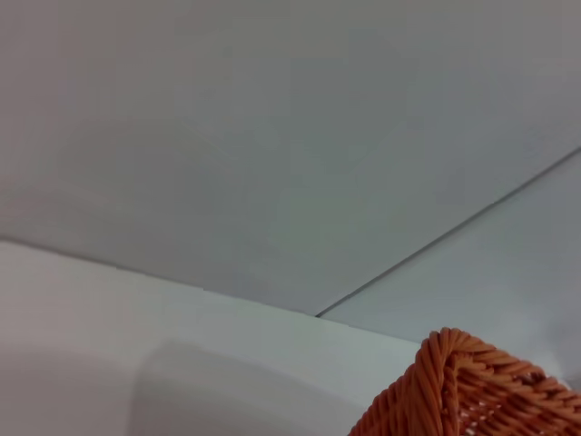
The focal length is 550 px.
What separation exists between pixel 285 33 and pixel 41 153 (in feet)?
0.39

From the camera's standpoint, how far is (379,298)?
0.45 metres

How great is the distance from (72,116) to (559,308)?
53.0cm

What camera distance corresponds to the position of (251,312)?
0.40 meters

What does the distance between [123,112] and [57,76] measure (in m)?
0.03

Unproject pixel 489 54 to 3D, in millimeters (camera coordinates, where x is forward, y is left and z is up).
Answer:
(259, -95, 77)

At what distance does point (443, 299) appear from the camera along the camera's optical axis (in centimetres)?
48.4

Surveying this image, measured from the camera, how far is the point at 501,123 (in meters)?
0.30

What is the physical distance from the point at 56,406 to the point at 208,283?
13.0 cm

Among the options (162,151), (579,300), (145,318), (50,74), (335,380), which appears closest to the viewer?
(50,74)

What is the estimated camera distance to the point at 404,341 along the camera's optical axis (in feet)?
1.77

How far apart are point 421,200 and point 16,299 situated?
234 mm

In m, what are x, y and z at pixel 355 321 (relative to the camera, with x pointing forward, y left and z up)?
(0.476, -0.061, -0.087)

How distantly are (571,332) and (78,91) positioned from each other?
642mm

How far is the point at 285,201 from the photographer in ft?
1.02

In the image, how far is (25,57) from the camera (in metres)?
0.20

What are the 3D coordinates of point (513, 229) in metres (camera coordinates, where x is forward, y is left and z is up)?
(0.409, -0.168, -0.007)

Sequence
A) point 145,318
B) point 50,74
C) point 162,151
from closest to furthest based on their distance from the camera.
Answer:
point 50,74, point 162,151, point 145,318

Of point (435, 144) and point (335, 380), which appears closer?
point (435, 144)

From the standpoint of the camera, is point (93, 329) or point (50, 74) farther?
point (93, 329)

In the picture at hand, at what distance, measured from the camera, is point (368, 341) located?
0.49 m

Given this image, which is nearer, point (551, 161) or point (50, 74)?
point (50, 74)

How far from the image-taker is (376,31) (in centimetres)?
23.2
